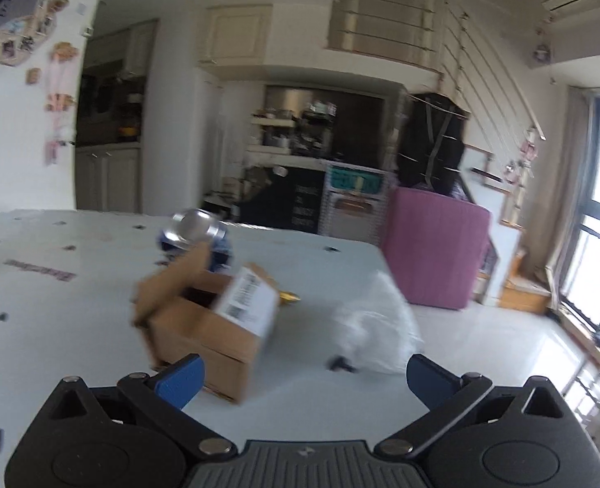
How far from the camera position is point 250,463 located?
0.053 m

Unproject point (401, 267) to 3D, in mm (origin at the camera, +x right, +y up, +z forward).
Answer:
(674, -146, 1950)

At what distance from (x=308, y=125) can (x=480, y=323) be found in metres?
1.904

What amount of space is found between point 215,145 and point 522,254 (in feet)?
9.472

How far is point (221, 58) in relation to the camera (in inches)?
72.81

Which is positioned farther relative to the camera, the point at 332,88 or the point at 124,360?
the point at 332,88

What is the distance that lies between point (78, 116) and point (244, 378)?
11.862ft

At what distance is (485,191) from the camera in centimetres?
192.6

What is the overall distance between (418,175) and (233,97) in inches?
63.96

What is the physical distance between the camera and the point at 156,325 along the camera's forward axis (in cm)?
20.8

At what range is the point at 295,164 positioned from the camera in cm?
214.2

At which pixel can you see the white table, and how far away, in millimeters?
(60, 314), 288 millimeters

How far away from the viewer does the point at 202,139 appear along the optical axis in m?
2.253

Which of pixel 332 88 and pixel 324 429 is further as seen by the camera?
pixel 332 88

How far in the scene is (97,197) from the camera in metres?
2.301

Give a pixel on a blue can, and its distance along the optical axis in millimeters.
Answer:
(195, 236), 325 millimeters

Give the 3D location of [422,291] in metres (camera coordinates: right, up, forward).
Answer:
(0.846, -0.315, 1.981)

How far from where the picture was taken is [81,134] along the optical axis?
2.499 meters

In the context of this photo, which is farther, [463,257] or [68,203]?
[463,257]

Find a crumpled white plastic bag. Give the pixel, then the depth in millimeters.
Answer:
(378,335), 286 millimeters

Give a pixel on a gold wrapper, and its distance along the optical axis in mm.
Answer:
[288,297], 378 mm

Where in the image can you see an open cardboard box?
[208,326]
